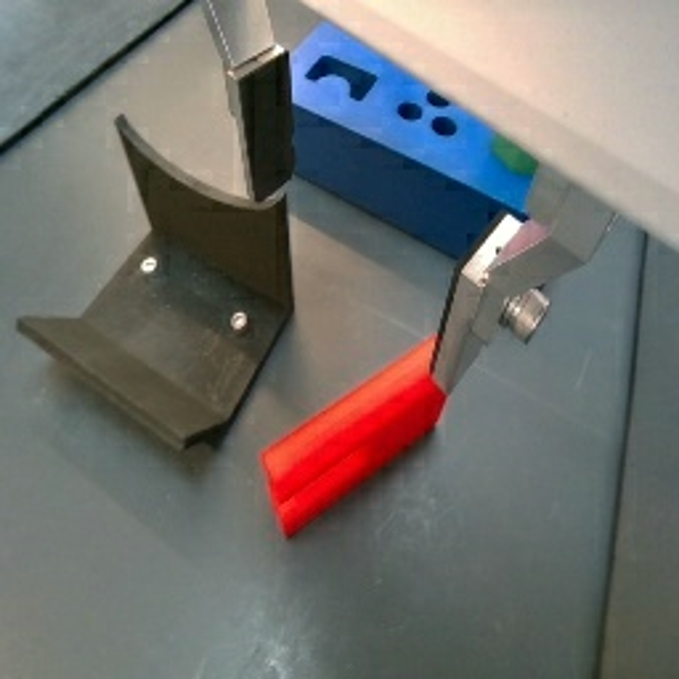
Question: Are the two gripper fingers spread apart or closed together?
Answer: spread apart

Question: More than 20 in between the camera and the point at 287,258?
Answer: no

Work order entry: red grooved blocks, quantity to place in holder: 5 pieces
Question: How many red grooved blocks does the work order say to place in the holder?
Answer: 5 pieces

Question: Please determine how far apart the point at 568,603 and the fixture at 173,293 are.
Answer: That's roughly 10.5 in.

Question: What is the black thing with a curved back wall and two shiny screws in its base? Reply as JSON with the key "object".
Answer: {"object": "cradle-like holder"}

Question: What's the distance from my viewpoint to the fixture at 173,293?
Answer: The depth is 10.9 in.

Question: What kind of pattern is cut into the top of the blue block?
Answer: round holes and a notched slot

